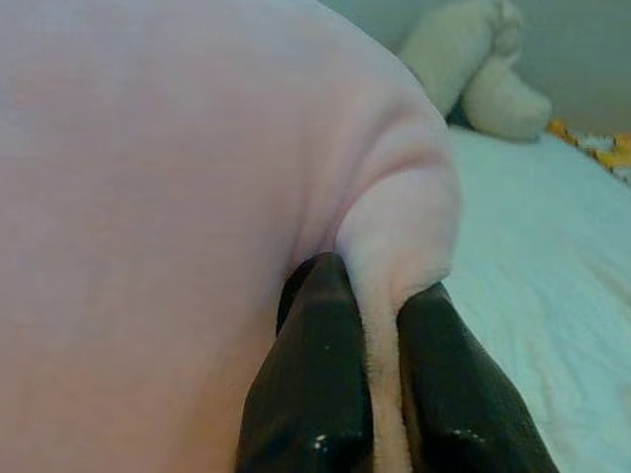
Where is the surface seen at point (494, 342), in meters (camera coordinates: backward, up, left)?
(-0.447, -0.098, -0.164)

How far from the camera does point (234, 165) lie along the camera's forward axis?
0.306 ft

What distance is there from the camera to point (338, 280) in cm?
7.7

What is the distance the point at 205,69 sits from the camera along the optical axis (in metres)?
0.10

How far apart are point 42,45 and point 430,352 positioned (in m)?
0.08

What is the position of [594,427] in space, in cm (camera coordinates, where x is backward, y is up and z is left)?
(-36.9, -14.6, -21.2)

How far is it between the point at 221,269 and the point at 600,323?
52.4cm

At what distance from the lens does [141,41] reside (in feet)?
0.31

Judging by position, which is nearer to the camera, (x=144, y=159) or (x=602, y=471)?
(x=144, y=159)

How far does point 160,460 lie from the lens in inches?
2.76

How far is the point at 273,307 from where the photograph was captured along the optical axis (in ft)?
0.28

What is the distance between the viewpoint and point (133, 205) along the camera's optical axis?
84mm

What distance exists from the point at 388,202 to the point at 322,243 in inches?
0.59

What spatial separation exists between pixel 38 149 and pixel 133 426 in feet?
0.16

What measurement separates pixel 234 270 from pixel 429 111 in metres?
0.06

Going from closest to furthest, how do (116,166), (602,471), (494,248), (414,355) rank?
(414,355) → (116,166) → (602,471) → (494,248)

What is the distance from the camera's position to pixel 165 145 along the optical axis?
89 millimetres

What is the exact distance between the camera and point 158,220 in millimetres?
84

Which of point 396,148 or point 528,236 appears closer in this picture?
point 396,148

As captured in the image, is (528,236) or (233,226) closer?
(233,226)

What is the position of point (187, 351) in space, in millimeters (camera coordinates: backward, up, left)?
(-78, -18, 20)

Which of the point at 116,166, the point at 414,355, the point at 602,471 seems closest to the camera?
the point at 414,355

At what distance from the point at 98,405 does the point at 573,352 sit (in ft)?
1.55
